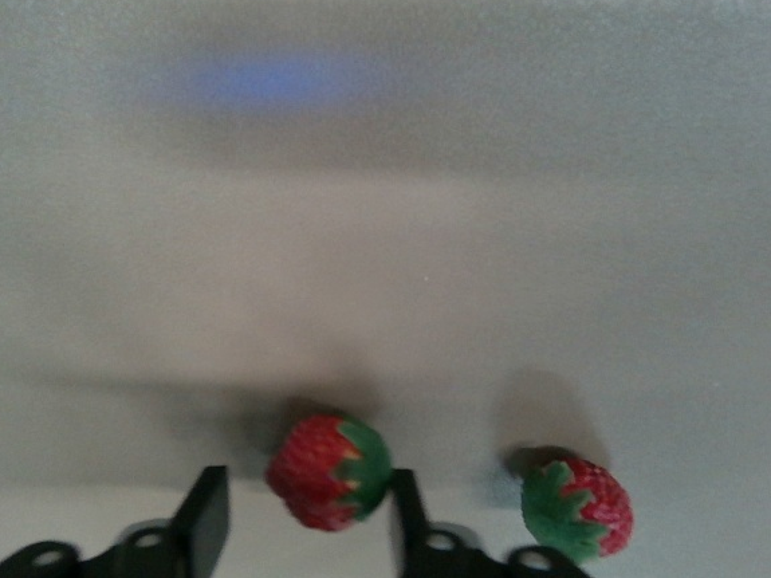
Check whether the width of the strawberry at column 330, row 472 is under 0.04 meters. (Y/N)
Y
